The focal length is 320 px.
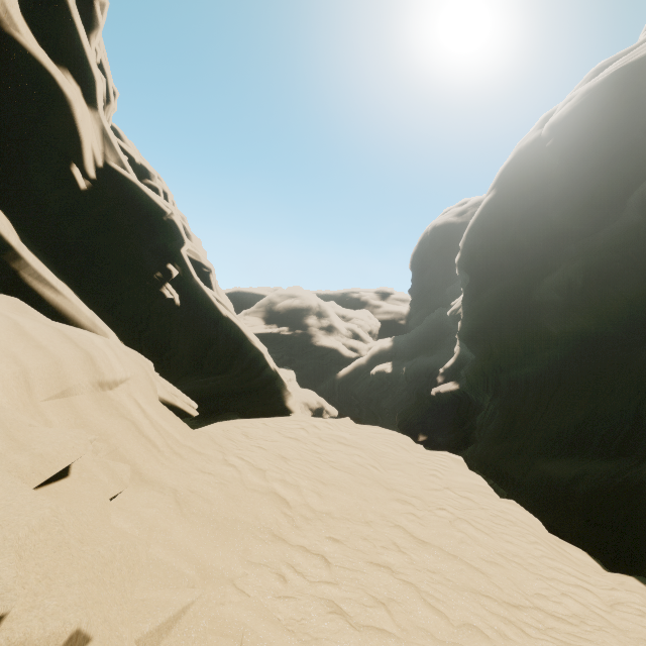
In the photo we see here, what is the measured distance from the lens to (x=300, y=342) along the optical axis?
6912 cm

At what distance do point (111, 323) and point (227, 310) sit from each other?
6.15 meters

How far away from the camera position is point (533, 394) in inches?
942

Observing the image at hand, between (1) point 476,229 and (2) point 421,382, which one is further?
(2) point 421,382

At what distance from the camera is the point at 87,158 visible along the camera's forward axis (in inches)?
398

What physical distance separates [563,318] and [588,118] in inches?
530

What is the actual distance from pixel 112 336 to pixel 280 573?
8.64m

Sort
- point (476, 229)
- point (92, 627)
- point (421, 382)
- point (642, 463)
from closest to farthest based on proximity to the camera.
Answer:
point (92, 627), point (642, 463), point (476, 229), point (421, 382)

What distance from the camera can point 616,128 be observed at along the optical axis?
19.7 meters

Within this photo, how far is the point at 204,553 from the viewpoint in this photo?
4.24 metres

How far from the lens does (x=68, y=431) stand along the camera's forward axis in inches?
112

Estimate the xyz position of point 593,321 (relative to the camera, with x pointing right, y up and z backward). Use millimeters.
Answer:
(17751, 100, -21234)

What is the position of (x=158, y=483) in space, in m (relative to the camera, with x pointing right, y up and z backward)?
(-2.57, -2.52, -5.06)

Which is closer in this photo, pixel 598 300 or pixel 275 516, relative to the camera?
pixel 275 516

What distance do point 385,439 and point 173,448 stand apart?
6932 mm

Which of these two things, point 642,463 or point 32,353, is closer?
point 32,353

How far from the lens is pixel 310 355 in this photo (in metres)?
72.7

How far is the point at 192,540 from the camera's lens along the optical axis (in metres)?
4.32

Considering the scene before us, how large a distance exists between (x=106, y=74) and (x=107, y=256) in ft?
26.7

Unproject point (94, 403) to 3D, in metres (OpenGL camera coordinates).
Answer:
(-3.98, -1.40, -5.62)

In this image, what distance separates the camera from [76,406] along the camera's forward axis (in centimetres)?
523

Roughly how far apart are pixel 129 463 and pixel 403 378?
171 ft

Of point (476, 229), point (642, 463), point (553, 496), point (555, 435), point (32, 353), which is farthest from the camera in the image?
point (476, 229)
